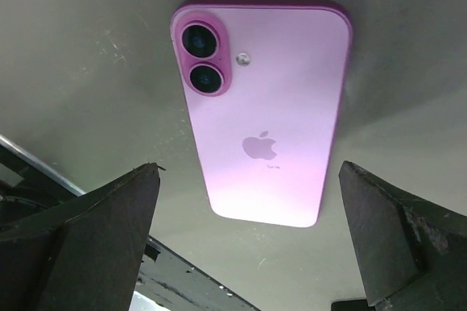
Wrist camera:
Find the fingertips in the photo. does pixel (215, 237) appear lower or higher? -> Lower.
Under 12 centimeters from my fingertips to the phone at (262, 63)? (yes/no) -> Yes.
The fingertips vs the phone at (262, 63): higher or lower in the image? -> Lower.
